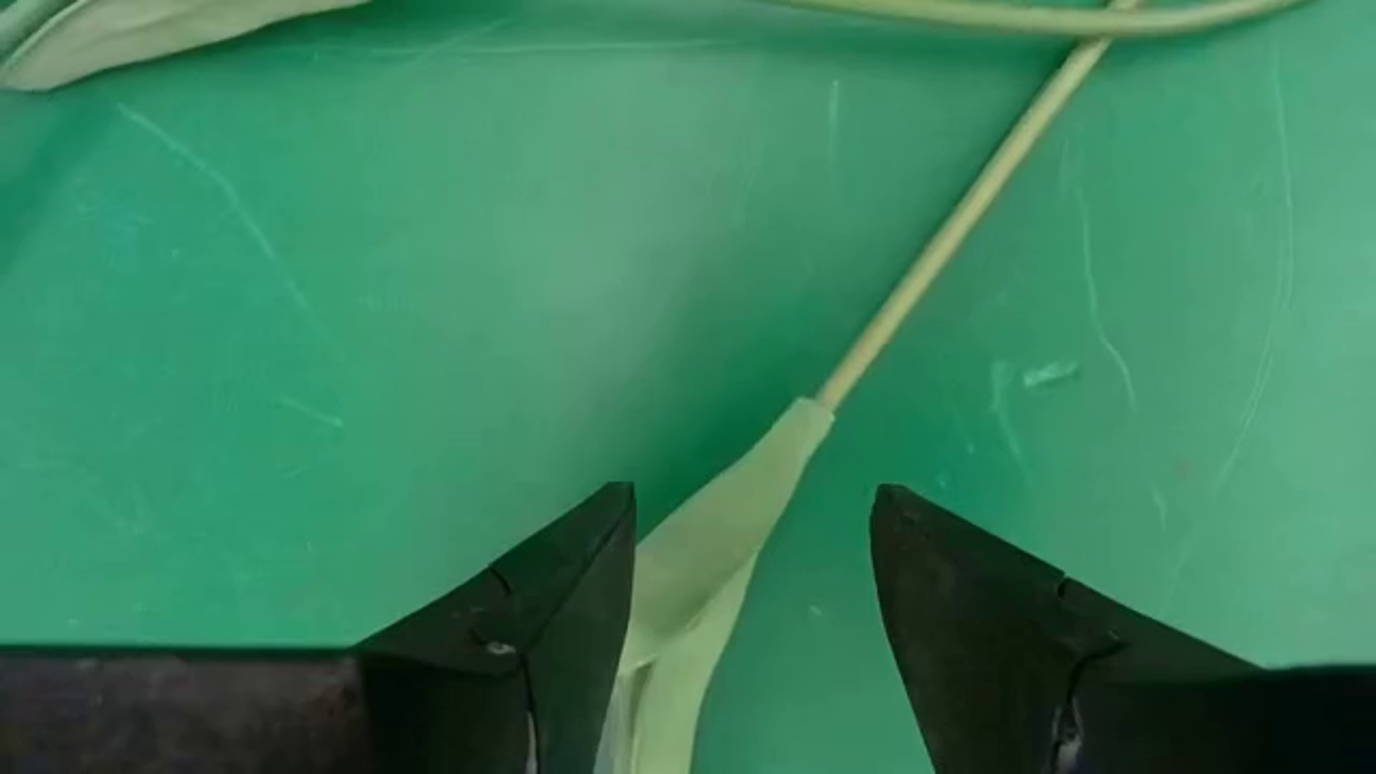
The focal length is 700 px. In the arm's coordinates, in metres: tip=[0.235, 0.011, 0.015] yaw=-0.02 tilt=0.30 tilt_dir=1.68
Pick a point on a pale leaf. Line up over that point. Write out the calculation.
Pale leaf: pixel (732, 536)
Spot straight below the gripper: (753, 489)
Offset right in the picture ~ -0.004 m
Offset up in the picture ~ -0.009 m
Picture right, in the arm's axes = (cos(yaw), sin(yaw)) = (cos(-0.02), sin(-0.02)) = (1.000, -0.020)
Picture up, in the arm's axes = (-sin(yaw), cos(yaw)) = (0.020, 1.000)
Move = offset right * picture right + offset up * picture up = -0.004 * (1.000, -0.020) + (-0.009) * (0.020, 1.000) = (-0.004, -0.009) m
New position = tip + move = (0.235, 0.011) + (-0.004, -0.009) = (0.231, 0.002) m
Distance to move = sqrt((-0.004)**2 + (-0.009)**2) = 0.010 m
Lined up already (within 0.02 m)? 0.010 < 0.02, so yes
